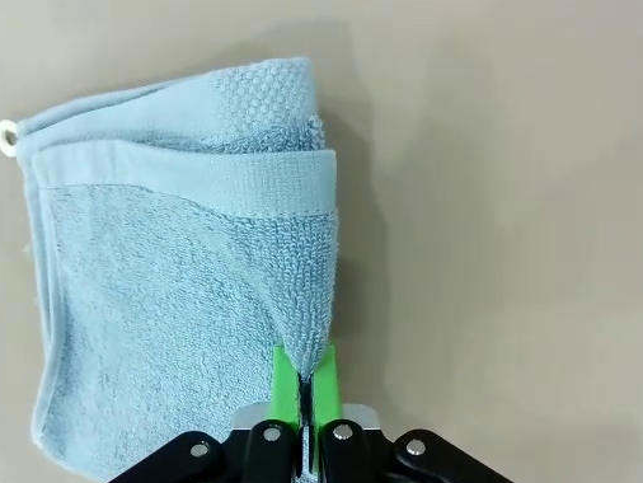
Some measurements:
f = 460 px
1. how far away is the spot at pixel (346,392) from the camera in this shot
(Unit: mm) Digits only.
189
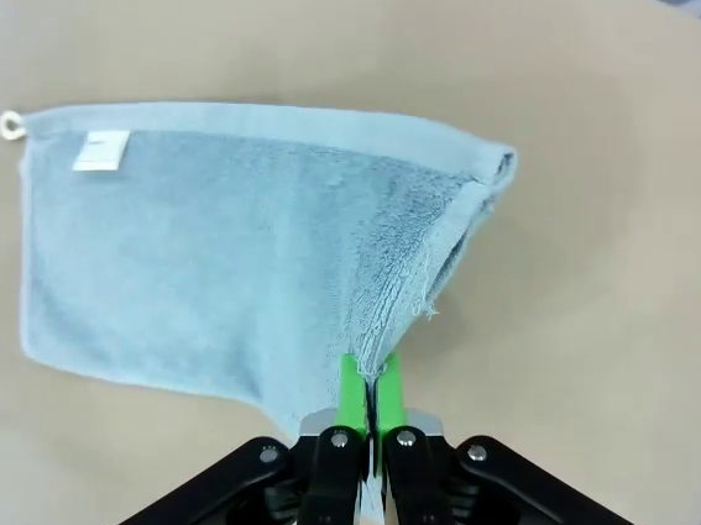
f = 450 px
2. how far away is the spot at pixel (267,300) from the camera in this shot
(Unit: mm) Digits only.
271
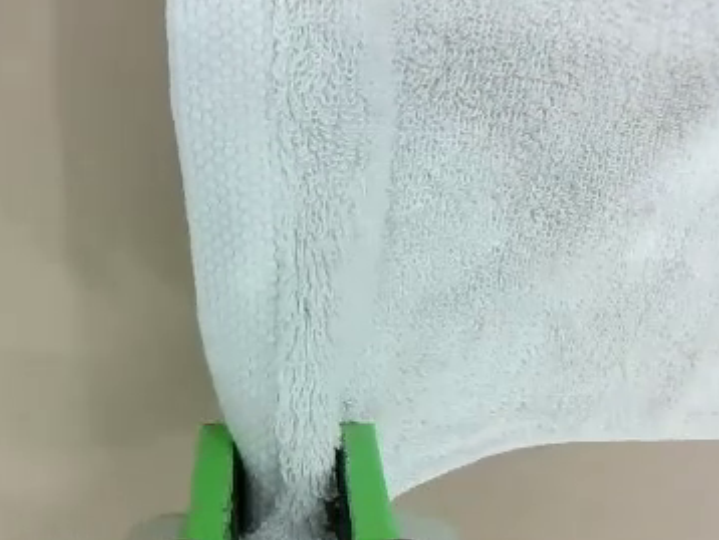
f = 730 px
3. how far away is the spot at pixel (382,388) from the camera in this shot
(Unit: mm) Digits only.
174
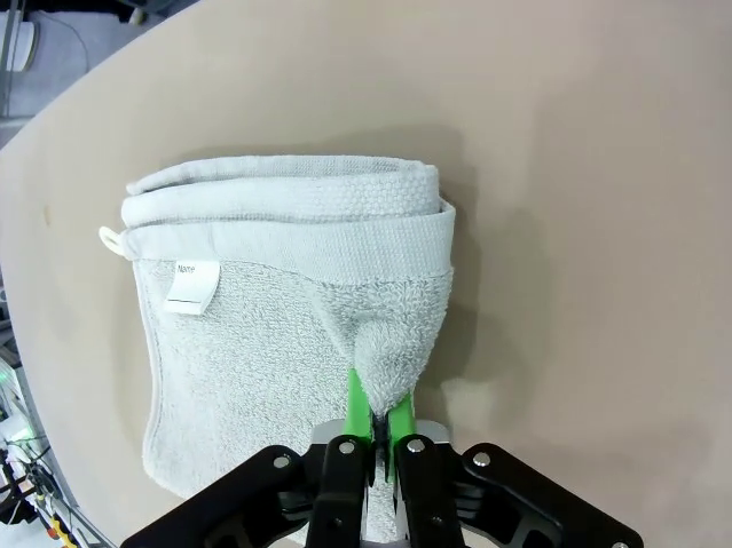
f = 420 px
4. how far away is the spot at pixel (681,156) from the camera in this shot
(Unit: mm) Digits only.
104
